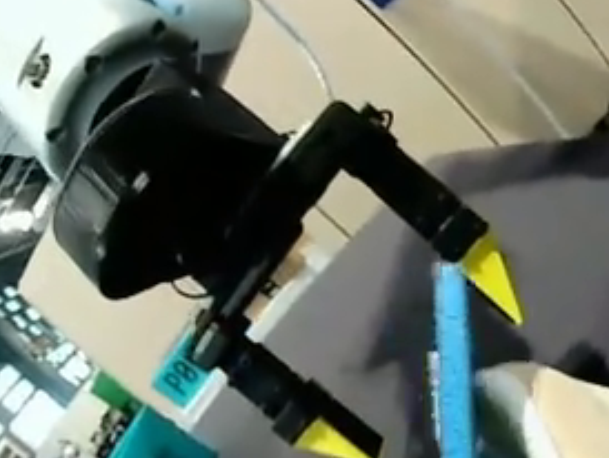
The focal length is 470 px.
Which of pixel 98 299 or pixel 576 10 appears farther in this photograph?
pixel 98 299

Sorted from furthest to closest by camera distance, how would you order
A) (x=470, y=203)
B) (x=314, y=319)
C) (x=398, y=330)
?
(x=314, y=319), (x=470, y=203), (x=398, y=330)

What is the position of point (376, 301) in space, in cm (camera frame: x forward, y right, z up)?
(57.4, 8.9, -9.0)

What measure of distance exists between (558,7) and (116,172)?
2.45 meters

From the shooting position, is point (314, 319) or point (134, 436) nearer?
point (134, 436)

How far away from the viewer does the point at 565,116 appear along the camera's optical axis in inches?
80.83

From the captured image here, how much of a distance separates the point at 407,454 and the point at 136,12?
12.38 inches

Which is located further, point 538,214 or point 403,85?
point 403,85

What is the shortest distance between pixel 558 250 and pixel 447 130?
1834 millimetres

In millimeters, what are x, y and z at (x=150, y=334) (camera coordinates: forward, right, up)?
(2448, -868, -526)

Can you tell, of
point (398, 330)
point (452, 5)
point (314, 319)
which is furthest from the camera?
point (452, 5)

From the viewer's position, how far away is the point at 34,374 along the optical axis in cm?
631.5

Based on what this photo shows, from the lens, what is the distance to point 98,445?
615.9 centimetres

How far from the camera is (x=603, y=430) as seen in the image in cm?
7.7

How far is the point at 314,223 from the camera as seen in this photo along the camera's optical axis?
223.3 centimetres

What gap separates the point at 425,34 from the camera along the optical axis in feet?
6.35

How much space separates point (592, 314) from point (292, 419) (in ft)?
0.62

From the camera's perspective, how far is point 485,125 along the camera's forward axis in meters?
2.03

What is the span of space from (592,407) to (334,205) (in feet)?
6.95

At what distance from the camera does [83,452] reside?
610.7 cm

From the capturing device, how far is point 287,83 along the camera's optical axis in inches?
81.19

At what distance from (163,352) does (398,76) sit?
6.006 feet

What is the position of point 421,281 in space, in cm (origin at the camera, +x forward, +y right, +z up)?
(50.7, 12.9, -5.7)
